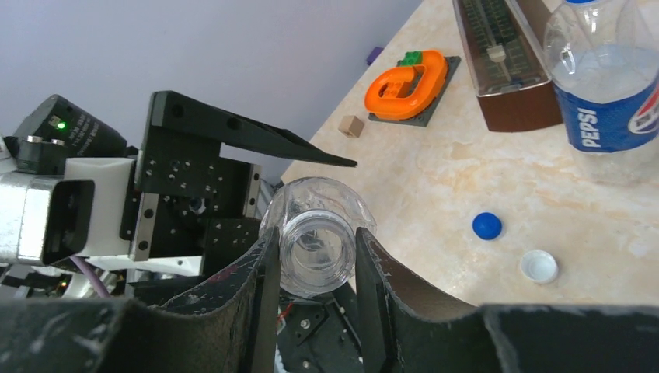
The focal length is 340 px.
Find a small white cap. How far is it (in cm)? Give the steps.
Pixel: (538, 266)
Opposite edges: (538, 250), (538, 283)
Span in the image = 283 - 250 = 33 px
Real span: about 3.2 cm
Depth = focal length * real span / span in the image = 340 * 3.2 / 33 = 33.0 cm
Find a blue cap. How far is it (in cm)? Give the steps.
Pixel: (486, 224)
Opposite edges: (477, 216), (496, 235)
Span in the image = sqrt((496 - 477)^2 + (235 - 216)^2) = 27 px
Real span: about 3.0 cm
Depth = focal length * real span / span in the image = 340 * 3.0 / 27 = 37.8 cm
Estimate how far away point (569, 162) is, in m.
0.360
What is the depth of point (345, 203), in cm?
16.2
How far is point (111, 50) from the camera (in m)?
0.553
